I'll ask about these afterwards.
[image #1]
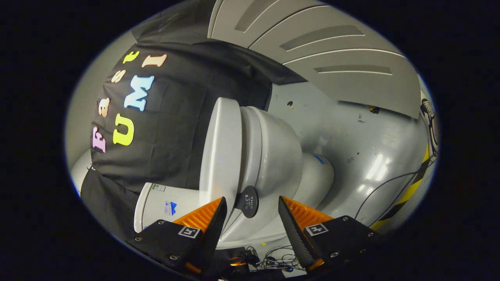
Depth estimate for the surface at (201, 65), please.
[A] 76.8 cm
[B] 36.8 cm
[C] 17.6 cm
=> [A]
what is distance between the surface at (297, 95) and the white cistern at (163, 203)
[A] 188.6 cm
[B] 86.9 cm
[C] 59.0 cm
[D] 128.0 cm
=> [B]
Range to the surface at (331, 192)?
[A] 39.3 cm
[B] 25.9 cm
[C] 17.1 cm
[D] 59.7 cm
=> [A]
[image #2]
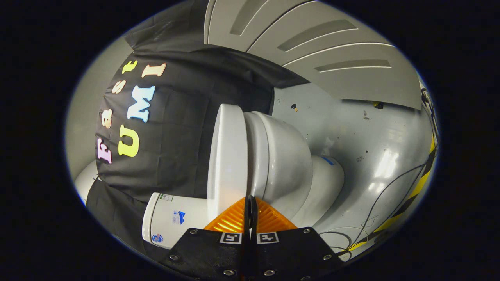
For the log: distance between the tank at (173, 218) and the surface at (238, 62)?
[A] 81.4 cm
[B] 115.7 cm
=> [B]
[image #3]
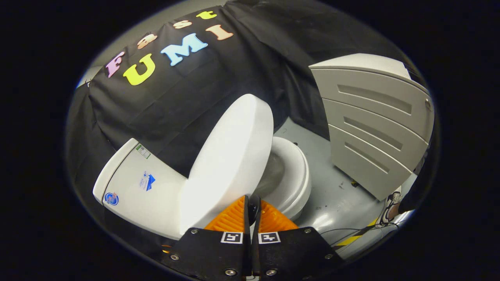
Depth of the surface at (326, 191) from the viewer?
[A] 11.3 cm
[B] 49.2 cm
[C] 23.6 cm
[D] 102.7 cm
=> [B]
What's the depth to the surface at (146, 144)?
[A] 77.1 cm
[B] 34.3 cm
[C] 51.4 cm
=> [A]
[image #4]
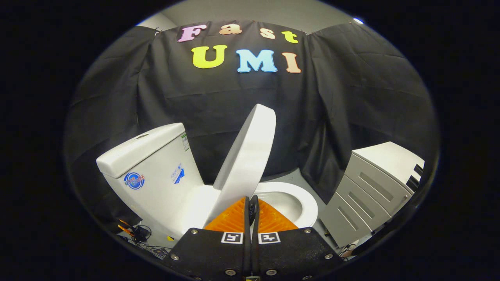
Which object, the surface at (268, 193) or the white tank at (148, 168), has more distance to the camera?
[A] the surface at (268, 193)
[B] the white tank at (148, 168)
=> [A]
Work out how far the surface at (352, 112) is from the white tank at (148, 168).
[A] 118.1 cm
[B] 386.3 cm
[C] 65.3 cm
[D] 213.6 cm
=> [A]
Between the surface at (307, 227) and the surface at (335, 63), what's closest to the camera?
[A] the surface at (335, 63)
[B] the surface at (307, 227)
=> [B]
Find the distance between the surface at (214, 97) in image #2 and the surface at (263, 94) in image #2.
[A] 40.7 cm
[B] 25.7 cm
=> [A]
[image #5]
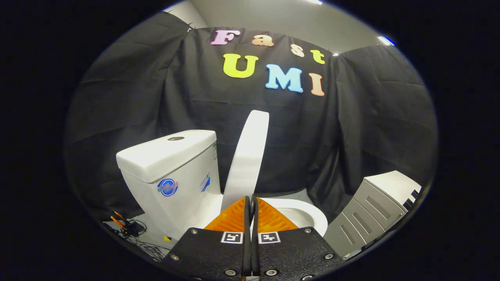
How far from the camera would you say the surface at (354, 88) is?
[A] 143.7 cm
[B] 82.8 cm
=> [B]
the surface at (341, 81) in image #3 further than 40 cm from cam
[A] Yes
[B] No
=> [B]
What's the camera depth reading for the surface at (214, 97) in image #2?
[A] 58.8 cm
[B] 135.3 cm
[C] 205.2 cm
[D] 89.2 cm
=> [D]
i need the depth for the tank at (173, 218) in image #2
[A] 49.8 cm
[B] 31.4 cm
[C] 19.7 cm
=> [B]
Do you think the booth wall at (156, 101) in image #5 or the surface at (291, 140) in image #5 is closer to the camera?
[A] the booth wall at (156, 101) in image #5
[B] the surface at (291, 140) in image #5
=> [A]
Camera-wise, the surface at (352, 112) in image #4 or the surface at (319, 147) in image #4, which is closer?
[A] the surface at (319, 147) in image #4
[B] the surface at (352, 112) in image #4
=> [B]
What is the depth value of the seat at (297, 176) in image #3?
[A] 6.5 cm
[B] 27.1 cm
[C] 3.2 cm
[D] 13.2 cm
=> [B]
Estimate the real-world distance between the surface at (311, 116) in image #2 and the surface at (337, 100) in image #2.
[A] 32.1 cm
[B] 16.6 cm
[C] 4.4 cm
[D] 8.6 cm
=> [B]
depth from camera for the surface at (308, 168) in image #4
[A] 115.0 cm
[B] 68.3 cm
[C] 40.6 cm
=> [A]
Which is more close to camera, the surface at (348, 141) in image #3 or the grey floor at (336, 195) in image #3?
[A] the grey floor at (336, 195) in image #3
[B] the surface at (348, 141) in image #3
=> [B]
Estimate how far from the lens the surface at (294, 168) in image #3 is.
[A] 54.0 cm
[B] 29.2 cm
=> [B]
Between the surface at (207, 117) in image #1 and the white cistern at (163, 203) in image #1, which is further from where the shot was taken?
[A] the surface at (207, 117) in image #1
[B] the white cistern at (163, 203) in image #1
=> [A]
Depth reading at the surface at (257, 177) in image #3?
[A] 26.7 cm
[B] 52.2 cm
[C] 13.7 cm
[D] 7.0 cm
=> [C]
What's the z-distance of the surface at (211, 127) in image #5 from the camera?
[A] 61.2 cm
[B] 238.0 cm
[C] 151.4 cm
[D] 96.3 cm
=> [D]
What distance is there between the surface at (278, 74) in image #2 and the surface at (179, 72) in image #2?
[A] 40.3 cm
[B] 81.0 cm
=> [B]
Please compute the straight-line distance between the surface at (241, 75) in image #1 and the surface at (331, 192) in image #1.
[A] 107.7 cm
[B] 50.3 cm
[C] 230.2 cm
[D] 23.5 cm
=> [A]
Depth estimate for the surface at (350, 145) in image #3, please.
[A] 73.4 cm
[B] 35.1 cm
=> [B]
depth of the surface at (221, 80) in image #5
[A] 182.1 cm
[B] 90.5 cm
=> [B]
